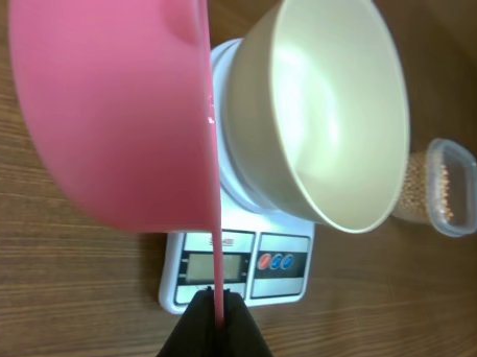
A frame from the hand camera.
(1) How far should you strafe to line up with the scale at x=267, y=236? I need it in centimetres. Leave out the unit. Count left as positive.
Solution: -3.9
(2) Ignoring left-right and up-down, how far ahead of the fingers along the tool axis is the scale at x=267, y=236? I need it in centimetres. Leave out the unit.
Solution: 16.4
